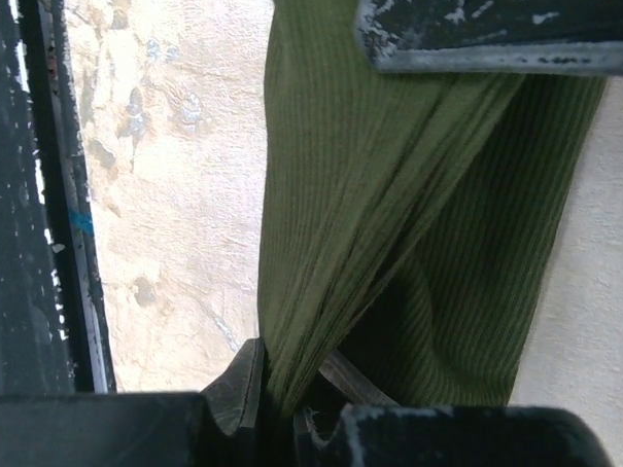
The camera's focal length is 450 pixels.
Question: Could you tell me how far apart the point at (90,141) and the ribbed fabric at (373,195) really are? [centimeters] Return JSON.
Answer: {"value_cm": 12.8}

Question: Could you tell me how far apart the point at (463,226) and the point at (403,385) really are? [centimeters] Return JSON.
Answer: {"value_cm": 4.7}

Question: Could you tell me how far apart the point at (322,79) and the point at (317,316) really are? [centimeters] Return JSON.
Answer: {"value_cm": 5.6}

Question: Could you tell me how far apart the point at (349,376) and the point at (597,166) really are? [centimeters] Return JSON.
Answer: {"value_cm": 8.3}

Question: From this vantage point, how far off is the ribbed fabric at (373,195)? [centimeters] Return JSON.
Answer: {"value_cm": 9.9}

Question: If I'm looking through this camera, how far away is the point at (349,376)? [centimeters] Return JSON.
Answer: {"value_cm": 11.2}

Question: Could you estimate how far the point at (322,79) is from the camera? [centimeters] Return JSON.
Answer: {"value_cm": 10.8}

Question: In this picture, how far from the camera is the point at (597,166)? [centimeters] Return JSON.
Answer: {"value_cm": 11.8}

